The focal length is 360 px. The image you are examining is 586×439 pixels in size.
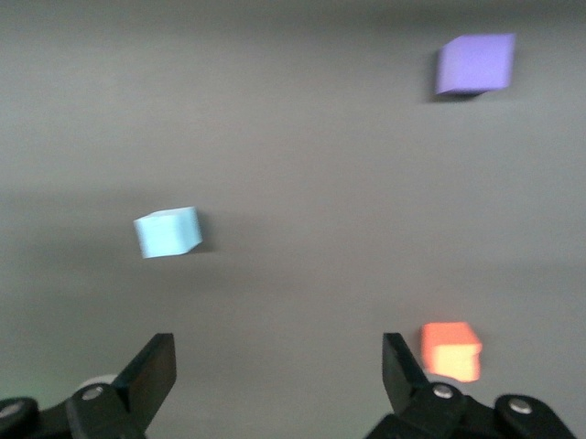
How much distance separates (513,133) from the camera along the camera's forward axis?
19.21 inches

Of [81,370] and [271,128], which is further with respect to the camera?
[81,370]

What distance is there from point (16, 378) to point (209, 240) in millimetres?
476

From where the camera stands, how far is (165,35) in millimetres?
490

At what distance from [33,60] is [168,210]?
289 mm

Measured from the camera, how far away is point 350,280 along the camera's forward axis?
0.559m

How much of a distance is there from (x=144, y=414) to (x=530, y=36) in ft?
1.903

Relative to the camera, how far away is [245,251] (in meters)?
0.561

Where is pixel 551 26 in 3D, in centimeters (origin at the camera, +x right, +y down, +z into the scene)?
(33.0, -25.0, 45.3)

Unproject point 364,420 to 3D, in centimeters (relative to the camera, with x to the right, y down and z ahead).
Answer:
(12.3, 35.4, 62.3)

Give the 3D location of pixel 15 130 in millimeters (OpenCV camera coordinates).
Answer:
(-431, -140, 540)

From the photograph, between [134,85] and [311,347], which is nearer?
[134,85]

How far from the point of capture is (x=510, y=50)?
463 millimetres

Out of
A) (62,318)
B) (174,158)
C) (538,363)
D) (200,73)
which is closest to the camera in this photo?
(200,73)

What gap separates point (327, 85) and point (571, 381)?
0.612 metres

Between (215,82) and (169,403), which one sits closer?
(215,82)

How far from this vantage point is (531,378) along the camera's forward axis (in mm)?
577

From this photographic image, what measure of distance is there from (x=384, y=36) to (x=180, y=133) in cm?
31.6

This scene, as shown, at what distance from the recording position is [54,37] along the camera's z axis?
19.75 inches

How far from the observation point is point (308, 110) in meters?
0.501

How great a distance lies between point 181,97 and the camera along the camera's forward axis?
1.674 feet

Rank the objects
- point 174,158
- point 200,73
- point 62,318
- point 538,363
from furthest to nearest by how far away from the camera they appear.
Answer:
1. point 62,318
2. point 538,363
3. point 174,158
4. point 200,73

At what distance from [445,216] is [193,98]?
1.333 feet
